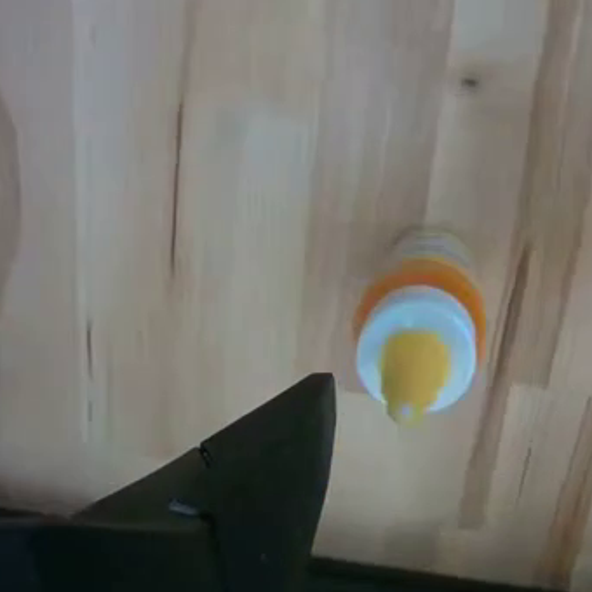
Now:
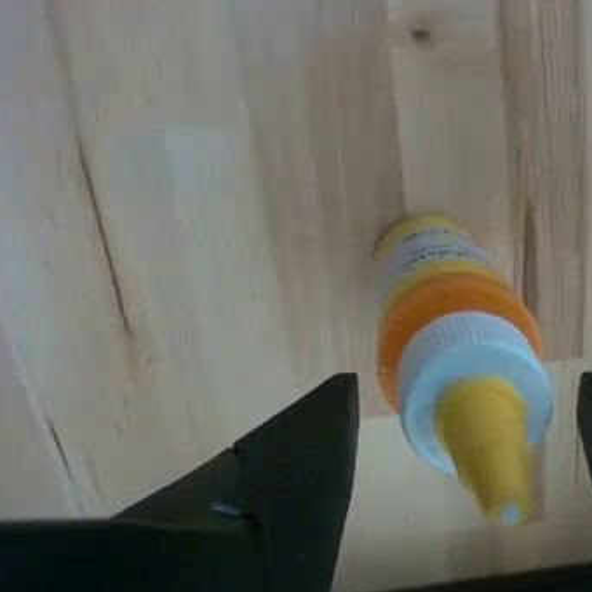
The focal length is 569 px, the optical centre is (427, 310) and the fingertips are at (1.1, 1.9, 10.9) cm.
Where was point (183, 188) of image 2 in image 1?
[250, 161]
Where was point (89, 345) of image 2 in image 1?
[140, 267]
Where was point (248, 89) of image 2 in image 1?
[323, 94]
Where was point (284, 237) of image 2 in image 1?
[320, 223]
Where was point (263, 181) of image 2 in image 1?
[315, 171]
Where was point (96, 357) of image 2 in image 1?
[142, 279]
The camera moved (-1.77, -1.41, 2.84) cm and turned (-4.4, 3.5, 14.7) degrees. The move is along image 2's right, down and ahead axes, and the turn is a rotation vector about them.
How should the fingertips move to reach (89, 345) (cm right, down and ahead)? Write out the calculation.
In image 1: (140, 267)
Lens distortion: small
With the camera's turn undone = (140, 267) rotated by (4.4, -3.5, -14.7) degrees = (87, 303)
Shift in y = 303 - 345 = -42 px
Pixels from centre = 303 - 310 = -7 px
Depth = (focal length * move down - pixels from centre * move ahead) / shift = (569 * (-1.41) - (-7) * 2.84) / (-42) = (-802.29 - (-19.88)) / (-42) = -782.41 / (-42) = 18.6 cm
Right of the camera = (x - centre x) * depth / focal length = (89 - 427) * 18.6 / 569 = -11.0 cm
Down from the camera = (y - centre y) * depth / focal length = (345 - 310) * 18.6 / 569 = 1.1 cm
From the fingertips = (right, down, depth) - fingertips = (-11.0, 1.1, 18.6) - (1.1, 1.9, 10.9) = (-12.1, -0.8, 7.7) cm
Between the fingers? no
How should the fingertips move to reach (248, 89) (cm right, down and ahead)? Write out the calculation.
In image 1: (323, 94)
Lens distortion: small
With the camera's turn undone = (323, 94) rotated by (4.4, -3.5, -14.7) degrees = (223, 79)
Shift in x = 223 - 248 = -25 px
Pixels from centre = 223 - 427 = -204 px
Depth = (focal length * move right - pixels from centre * move ahead) / shift = (569 * (-1.77) - (-204) * 2.84) / (-25) = (-1007.13 - (-579.36)) / (-25) = -427.77 / (-25) = 17.1 cm
Right of the camera = (x - centre x) * depth / focal length = (248 - 427) * 17.1 / 569 = -5.4 cm
Down from the camera = (y - centre y) * depth / focal length = (89 - 310) * 17.1 / 569 = -6.6 cm
From the fingertips = (right, down, depth) - fingertips = (-5.4, -6.6, 17.1) - (1.1, 1.9, 10.9) = (-6.5, -8.5, 6.2) cm
Between the fingers? no
